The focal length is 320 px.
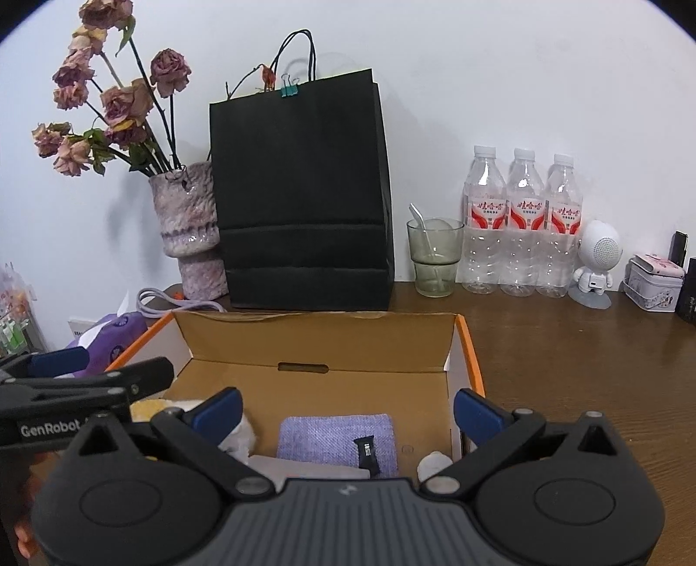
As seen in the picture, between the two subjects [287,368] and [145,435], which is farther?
[287,368]

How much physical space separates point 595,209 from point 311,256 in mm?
475

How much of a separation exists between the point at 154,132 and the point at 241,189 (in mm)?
266

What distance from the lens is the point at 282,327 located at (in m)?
0.33

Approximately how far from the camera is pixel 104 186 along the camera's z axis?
59.8 cm

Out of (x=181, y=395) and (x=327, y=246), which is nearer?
(x=181, y=395)

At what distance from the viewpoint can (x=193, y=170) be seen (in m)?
0.43

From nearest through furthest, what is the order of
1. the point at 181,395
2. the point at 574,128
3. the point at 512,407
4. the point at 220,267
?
the point at 512,407 → the point at 181,395 → the point at 574,128 → the point at 220,267

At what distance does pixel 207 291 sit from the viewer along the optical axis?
1.741ft

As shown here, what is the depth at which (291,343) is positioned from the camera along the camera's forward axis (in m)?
0.34

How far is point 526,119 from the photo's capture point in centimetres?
37.3

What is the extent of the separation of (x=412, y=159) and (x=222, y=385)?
0.42 m

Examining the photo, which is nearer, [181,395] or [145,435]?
[145,435]

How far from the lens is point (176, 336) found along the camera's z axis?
35.6 cm

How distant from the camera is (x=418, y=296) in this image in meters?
0.50

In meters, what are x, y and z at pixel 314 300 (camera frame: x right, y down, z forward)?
(-0.052, -0.018, 0.471)

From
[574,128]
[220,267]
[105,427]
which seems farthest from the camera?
[220,267]

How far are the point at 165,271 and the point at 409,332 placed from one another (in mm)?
626

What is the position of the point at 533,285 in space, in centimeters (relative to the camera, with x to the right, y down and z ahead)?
(29.5, -4.5, 45.9)

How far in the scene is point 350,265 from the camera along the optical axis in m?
0.44

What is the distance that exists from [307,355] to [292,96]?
13.20 inches

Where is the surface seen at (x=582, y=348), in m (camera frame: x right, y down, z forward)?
(0.293, 0.045, 0.331)

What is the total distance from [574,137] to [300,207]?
1.458 ft
